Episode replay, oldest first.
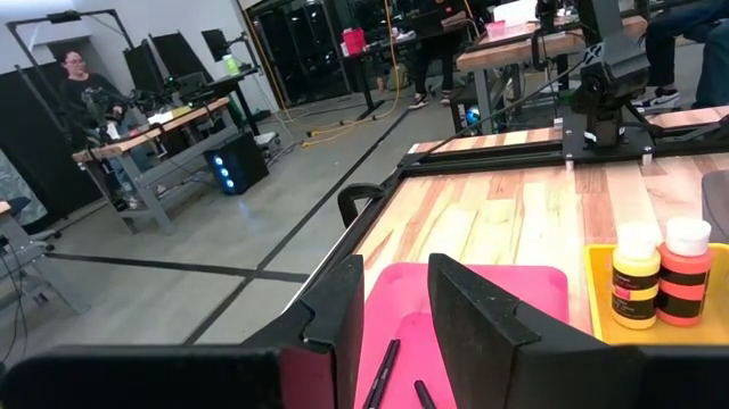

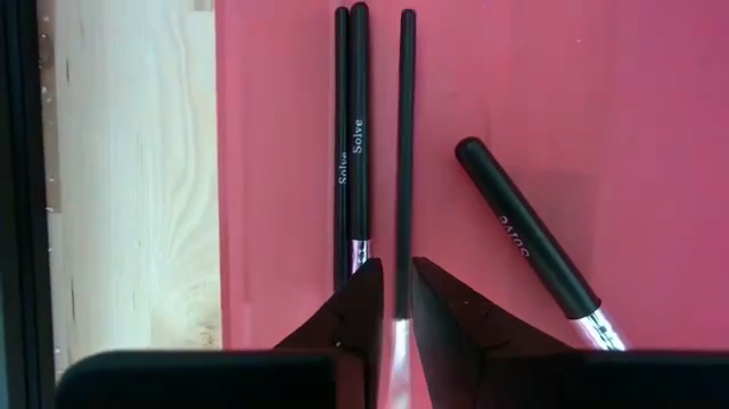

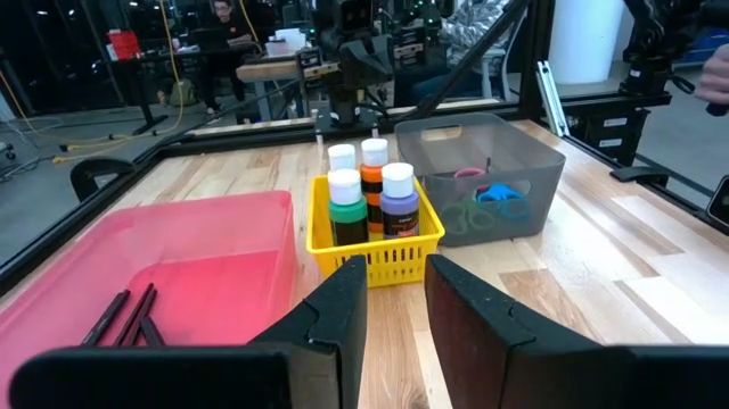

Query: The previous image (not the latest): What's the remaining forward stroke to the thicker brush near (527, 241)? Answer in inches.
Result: 0.5in
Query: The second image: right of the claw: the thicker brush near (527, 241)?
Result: Yes
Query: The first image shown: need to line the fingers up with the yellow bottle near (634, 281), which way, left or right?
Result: Right
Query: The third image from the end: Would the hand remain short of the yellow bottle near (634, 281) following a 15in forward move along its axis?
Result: No
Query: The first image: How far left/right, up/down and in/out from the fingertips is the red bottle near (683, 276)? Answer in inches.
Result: 9.9in right / 4.0in down / 6.6in forward
